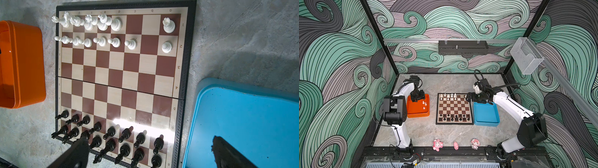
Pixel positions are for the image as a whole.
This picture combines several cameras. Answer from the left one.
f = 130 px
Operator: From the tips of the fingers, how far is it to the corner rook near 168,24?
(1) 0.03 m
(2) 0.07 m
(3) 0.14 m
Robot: (3) 0.14 m
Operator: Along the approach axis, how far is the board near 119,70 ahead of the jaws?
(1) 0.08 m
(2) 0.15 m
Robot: (2) 0.15 m
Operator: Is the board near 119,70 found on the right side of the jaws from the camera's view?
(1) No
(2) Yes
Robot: (1) No
